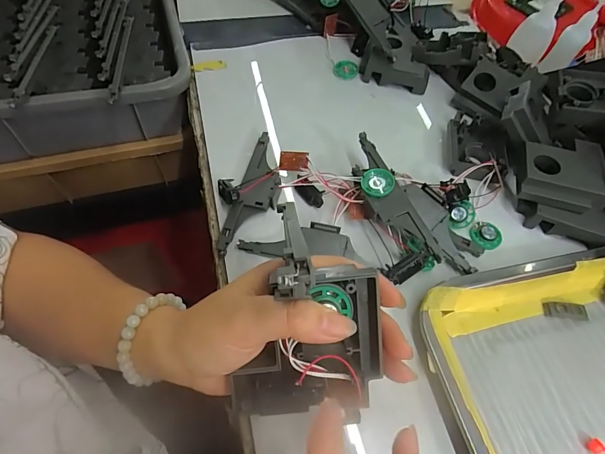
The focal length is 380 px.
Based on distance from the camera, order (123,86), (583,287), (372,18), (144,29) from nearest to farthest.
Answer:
(583,287) < (123,86) < (372,18) < (144,29)

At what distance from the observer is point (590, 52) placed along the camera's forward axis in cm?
50.2

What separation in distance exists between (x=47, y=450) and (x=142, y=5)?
1.752ft

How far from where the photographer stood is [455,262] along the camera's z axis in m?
0.322

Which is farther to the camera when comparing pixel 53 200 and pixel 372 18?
pixel 53 200

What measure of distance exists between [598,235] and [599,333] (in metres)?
0.092

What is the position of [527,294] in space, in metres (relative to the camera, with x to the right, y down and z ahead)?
(0.191, 0.057, 0.318)

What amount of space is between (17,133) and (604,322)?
1.959 feet

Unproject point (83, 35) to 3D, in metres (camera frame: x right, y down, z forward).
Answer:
(-0.280, -0.245, 0.480)

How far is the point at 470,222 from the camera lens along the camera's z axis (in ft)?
1.144

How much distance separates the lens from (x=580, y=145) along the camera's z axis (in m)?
0.363

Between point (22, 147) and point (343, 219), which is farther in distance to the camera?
point (22, 147)

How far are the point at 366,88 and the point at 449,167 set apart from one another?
0.497 ft

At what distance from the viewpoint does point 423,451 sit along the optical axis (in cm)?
26.3

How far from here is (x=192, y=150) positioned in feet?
1.634

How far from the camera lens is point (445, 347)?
0.903 ft

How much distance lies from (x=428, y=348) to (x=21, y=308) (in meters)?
0.283

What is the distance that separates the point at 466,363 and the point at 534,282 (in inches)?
3.79

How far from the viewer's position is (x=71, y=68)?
0.434 metres

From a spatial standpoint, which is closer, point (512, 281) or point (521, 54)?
point (512, 281)

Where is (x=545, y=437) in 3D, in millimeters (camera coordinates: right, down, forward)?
(172, 149, 267)

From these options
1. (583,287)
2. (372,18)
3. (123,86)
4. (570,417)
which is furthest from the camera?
(372,18)

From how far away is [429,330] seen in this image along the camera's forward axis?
284mm
